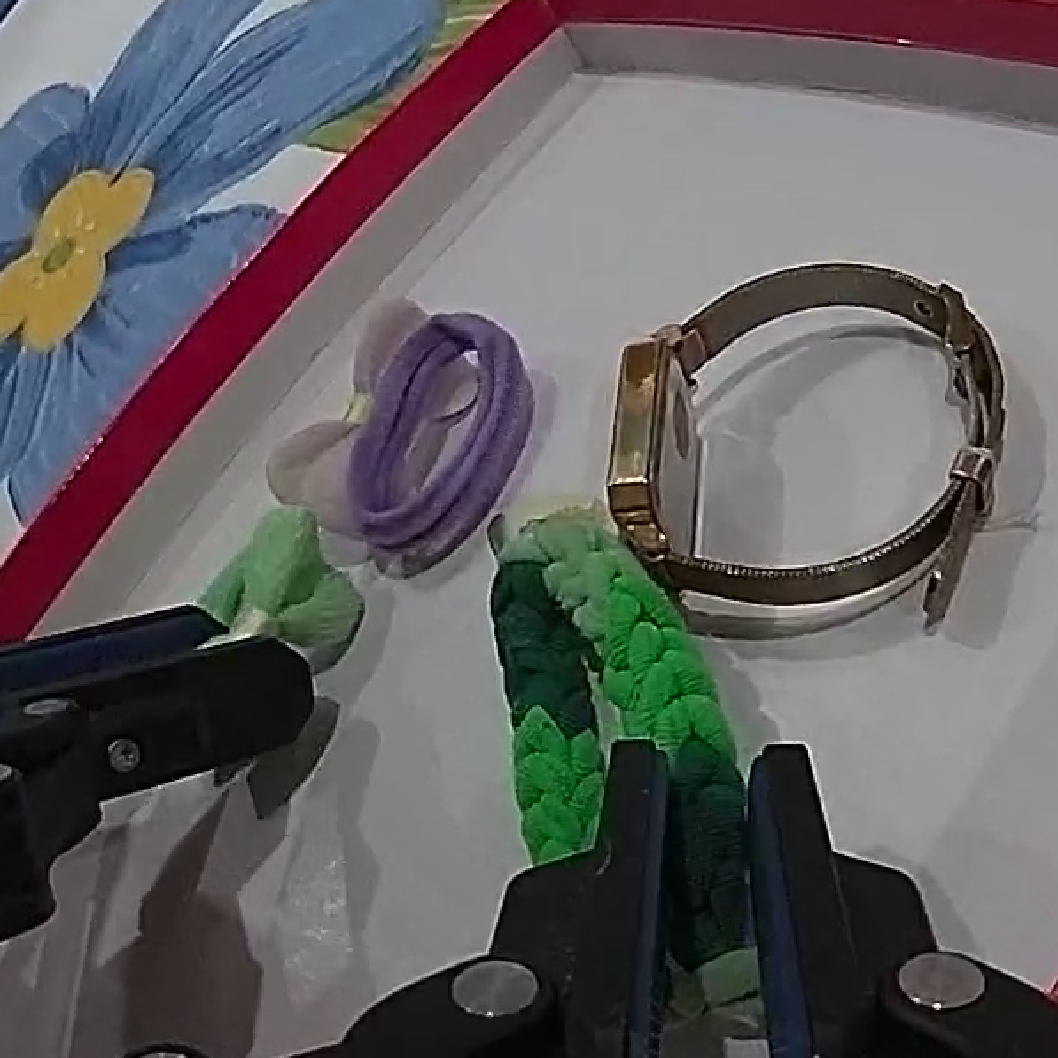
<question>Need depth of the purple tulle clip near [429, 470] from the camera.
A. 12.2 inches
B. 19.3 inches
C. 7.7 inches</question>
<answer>C.</answer>
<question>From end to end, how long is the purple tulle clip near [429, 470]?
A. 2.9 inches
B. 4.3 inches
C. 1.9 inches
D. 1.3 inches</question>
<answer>C.</answer>
